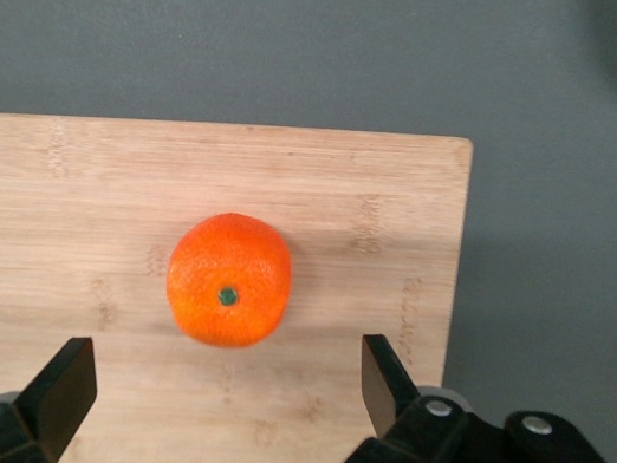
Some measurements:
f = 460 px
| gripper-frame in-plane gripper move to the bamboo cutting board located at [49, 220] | 11.5 cm left / 3.6 cm up |
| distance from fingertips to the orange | 6.4 cm |
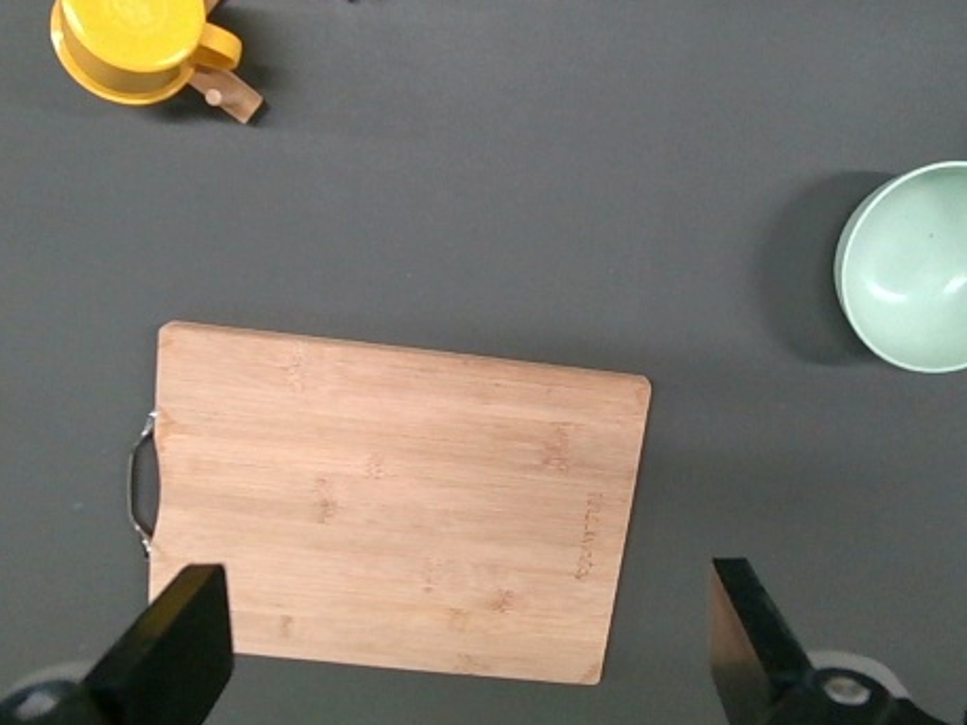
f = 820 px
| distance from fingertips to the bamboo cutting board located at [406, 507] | 42.4 cm |
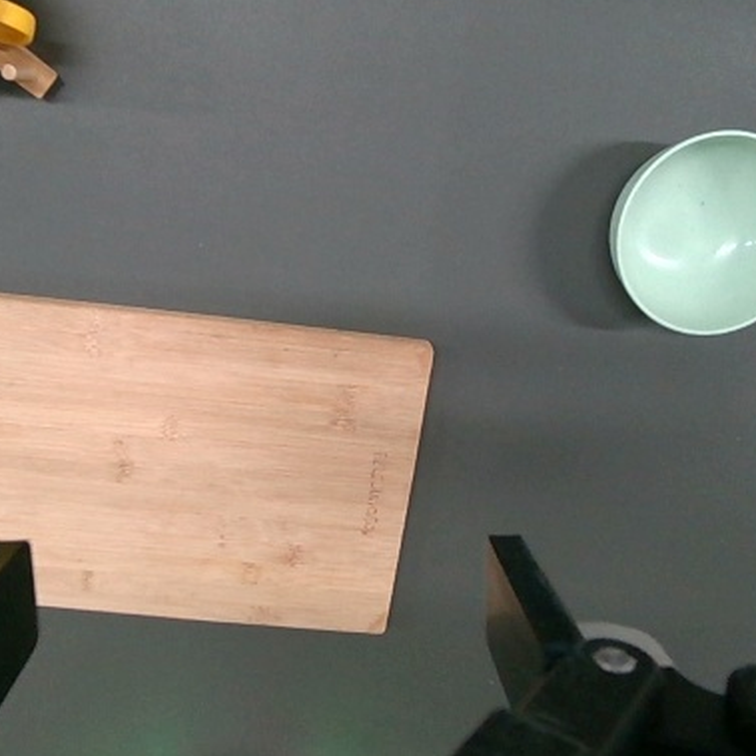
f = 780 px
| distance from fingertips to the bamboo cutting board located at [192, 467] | 41.4 cm |
